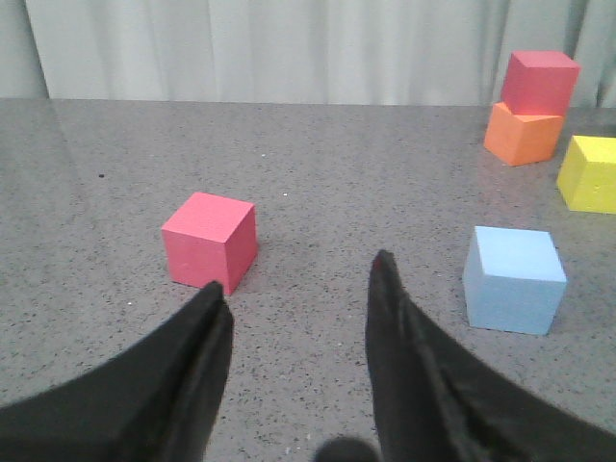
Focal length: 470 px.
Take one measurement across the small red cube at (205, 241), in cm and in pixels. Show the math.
Real span ≈ 9.4 cm
Edge pixels: (161, 232), (257, 252)
Span in pixels = √((257 − 161)² + (252 − 232)²) = 98 px
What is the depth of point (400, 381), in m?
0.096
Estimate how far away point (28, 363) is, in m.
0.363
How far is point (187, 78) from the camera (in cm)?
77.2
